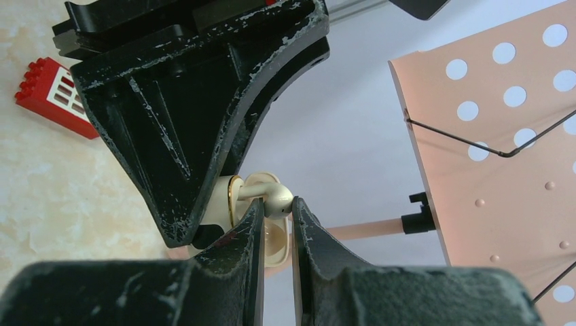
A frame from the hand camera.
**Question:** How far from the camera would you say the spot at (511, 293) is?
**Answer:** 32mm

**Question:** Which lies at the greater depth: the spot at (88, 268) or the spot at (115, 77)?
**Answer:** the spot at (115, 77)

**Question:** Compared with the spot at (281, 47), is the spot at (34, 14) closer to the camera?
**Answer:** no

**Question:** I'd like to know the distance between the spot at (511, 293) and the spot at (281, 47).
**Answer:** 92mm

**Question:** What depth does the camera see the spot at (122, 28) at?
**Answer:** 105mm

**Question:** Depth estimate for the spot at (515, 64), please.
**Answer:** 278mm

